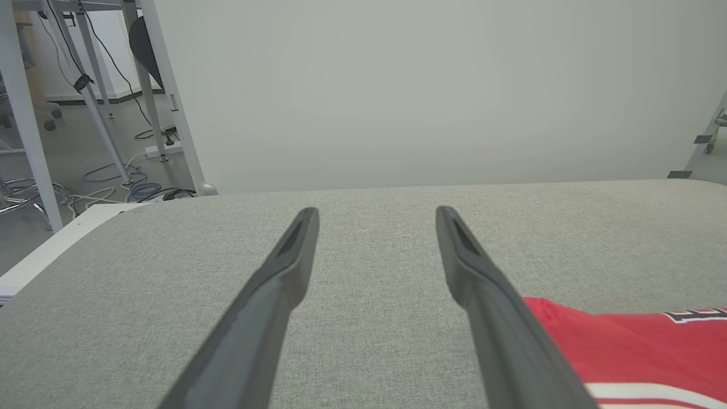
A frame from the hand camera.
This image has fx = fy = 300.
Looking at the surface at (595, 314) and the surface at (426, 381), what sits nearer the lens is the surface at (426, 381).
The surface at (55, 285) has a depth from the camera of 306 millimetres.
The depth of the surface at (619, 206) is 406 millimetres.
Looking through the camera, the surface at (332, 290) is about 280 millimetres away.
